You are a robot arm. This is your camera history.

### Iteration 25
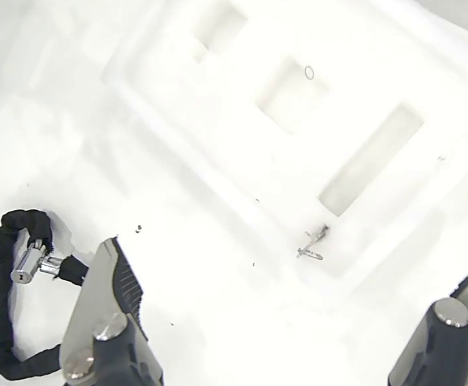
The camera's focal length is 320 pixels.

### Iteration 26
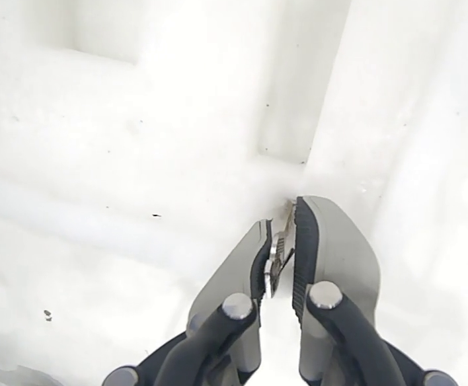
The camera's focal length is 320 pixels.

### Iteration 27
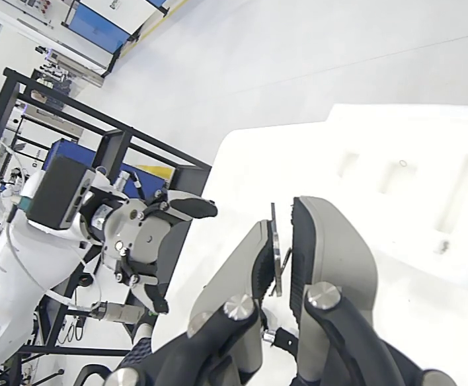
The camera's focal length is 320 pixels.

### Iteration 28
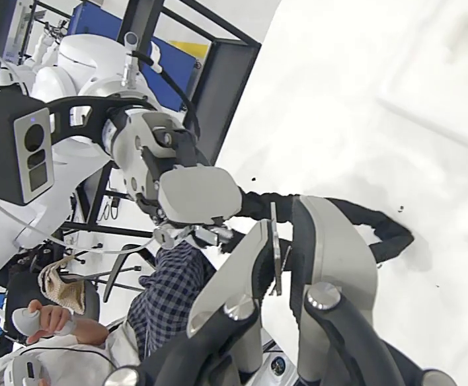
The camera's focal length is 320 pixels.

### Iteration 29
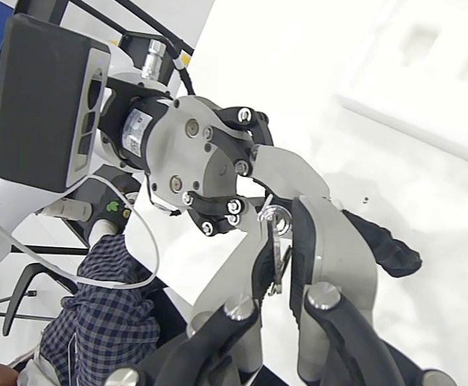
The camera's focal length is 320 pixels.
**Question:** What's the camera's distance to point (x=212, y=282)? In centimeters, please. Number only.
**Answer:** 9.7

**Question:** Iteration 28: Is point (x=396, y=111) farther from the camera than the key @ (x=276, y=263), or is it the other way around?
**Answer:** point (x=396, y=111)

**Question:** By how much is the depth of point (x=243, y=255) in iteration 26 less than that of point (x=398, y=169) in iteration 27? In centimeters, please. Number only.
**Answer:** 29.1

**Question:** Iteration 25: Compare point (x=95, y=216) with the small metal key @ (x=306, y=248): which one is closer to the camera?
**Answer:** small metal key @ (x=306, y=248)

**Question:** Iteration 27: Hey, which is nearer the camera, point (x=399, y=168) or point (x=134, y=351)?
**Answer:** point (x=399, y=168)

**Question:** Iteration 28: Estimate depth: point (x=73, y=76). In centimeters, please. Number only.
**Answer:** 34.5

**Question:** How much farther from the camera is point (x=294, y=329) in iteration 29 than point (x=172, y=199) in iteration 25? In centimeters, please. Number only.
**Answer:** 11.0

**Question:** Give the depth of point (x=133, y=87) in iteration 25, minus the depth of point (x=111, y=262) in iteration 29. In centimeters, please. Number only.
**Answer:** -42.6

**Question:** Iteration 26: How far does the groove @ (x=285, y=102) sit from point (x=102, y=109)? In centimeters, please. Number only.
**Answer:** 7.9

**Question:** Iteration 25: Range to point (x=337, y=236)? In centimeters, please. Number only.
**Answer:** 22.9

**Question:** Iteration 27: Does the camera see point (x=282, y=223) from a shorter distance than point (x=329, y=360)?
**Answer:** no

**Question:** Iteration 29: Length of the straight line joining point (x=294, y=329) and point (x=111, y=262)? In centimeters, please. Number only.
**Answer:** 46.1

